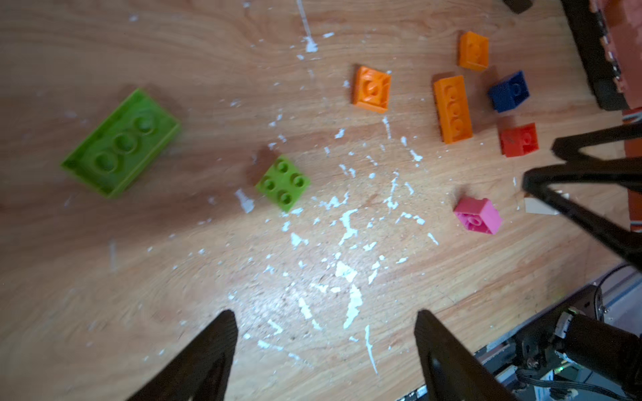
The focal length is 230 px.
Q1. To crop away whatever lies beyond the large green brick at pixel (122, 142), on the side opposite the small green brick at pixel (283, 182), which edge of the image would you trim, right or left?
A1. Left.

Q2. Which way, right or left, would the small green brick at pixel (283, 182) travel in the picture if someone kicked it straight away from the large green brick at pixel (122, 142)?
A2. Right.

